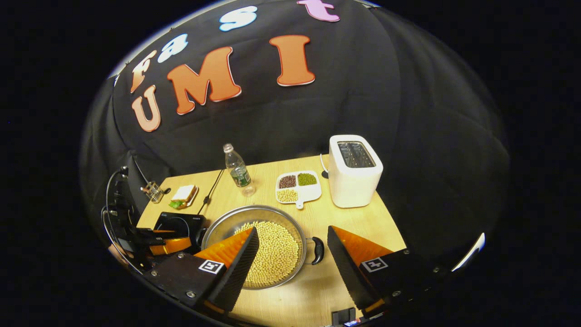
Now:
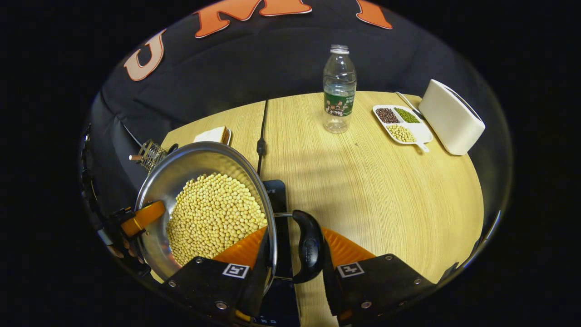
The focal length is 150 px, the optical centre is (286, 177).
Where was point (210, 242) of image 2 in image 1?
hidden
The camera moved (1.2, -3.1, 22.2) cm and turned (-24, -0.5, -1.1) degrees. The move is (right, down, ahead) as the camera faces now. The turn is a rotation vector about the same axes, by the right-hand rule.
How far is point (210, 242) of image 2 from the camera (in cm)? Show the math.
Same point in image 1: hidden, so can't triangulate
Depth by eye ≈ 16.8 cm
